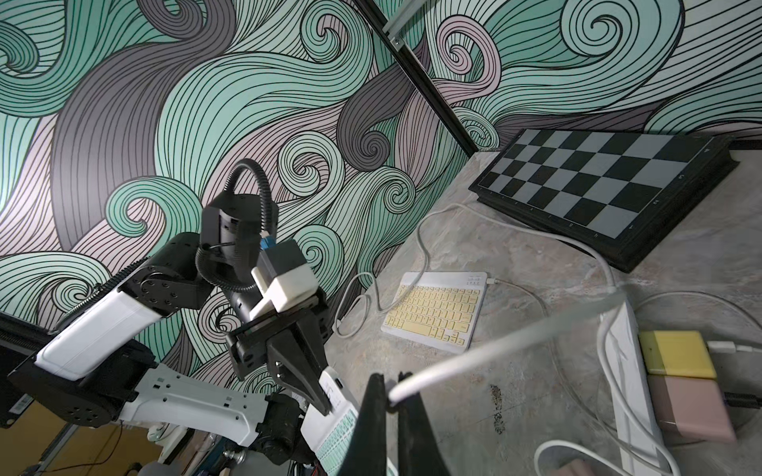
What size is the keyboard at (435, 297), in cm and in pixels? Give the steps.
Real span ≈ 14.8 cm
Edges: (423, 343), (443, 272)
Span in the image = √((443 - 423)² + (343 - 272)²) = 74 px
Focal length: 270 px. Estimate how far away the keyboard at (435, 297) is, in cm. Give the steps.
Depth = focal length · real span / span in the image = 270 · 14.8 / 74 = 54.0 cm
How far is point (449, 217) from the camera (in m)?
0.709
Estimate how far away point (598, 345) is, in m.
0.310
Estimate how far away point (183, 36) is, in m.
0.562
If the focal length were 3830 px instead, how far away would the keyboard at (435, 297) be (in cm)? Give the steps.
Depth = focal length · real span / span in the image = 3830 · 14.8 / 74 = 766.0 cm
